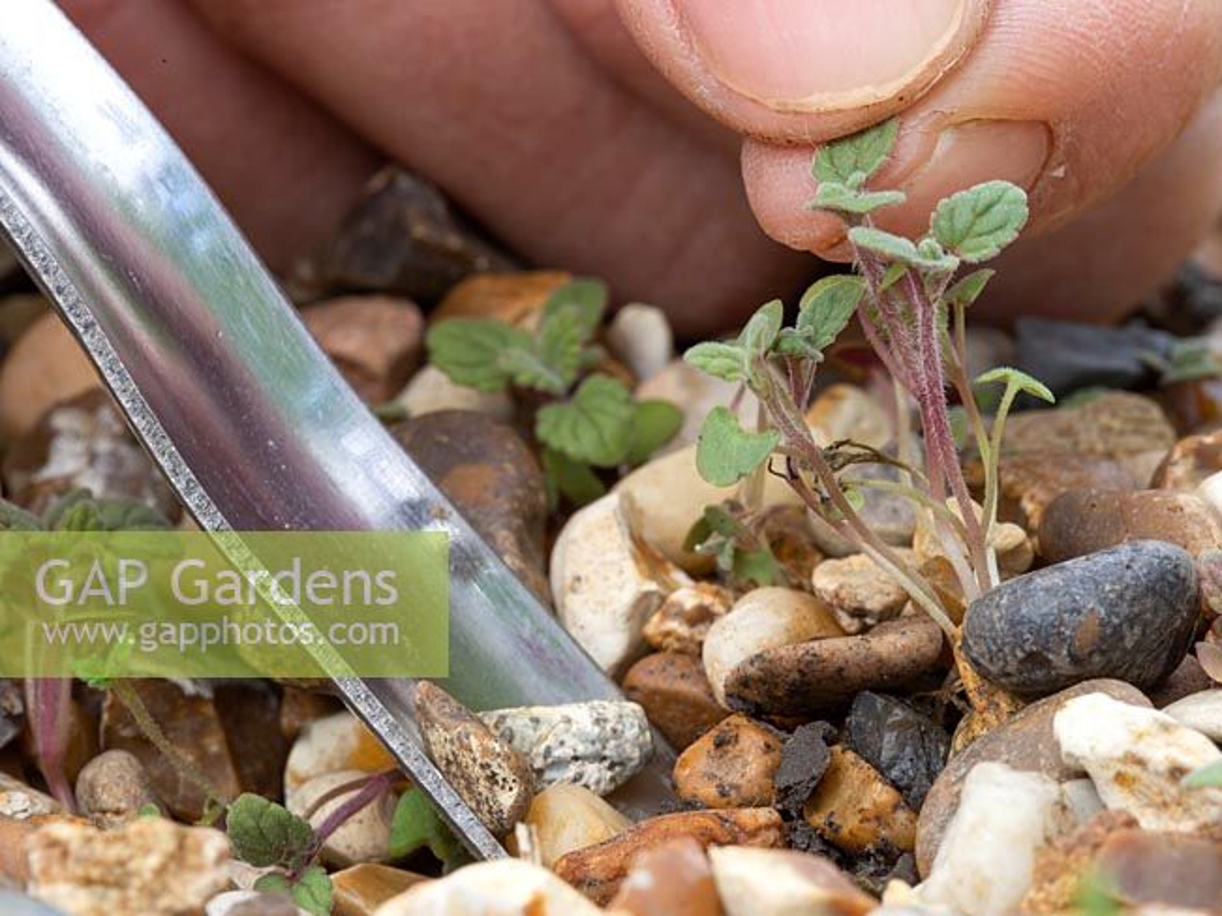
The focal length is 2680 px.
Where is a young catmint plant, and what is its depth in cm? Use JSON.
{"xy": [907, 351], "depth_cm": 15.5}
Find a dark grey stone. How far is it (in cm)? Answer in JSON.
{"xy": [1087, 620], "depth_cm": 14.6}
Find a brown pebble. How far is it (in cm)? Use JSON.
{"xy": [659, 830], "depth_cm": 14.9}
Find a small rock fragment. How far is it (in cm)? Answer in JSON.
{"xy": [1140, 761], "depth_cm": 13.9}
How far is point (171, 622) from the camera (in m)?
0.17
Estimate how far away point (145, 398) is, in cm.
15.8
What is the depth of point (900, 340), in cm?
15.5
